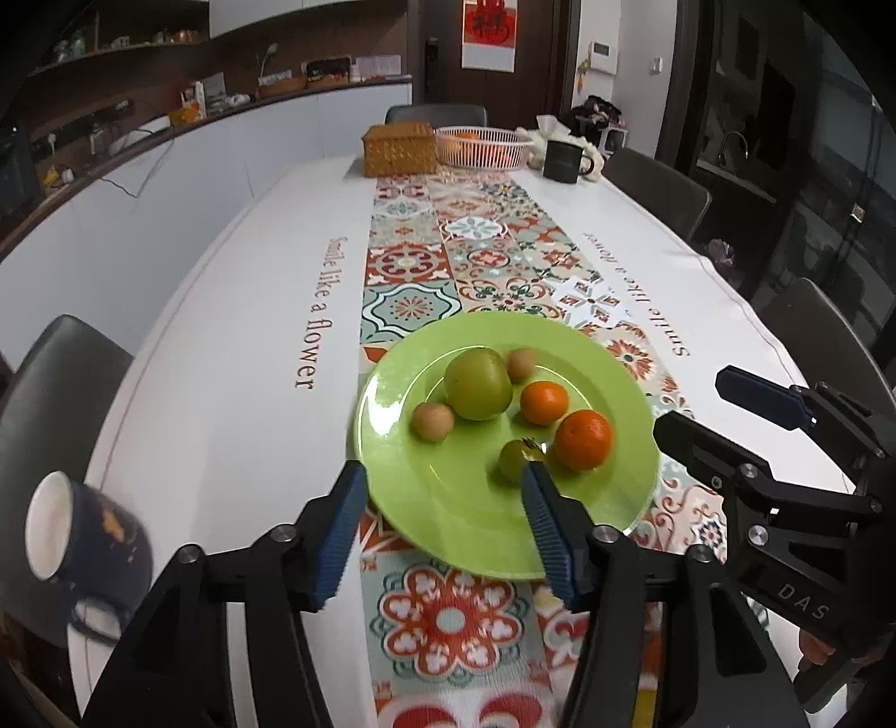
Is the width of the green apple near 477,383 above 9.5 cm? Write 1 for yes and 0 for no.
0

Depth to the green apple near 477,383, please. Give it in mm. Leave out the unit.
216

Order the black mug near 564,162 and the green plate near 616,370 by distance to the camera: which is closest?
green plate

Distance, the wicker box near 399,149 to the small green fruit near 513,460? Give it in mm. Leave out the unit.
680

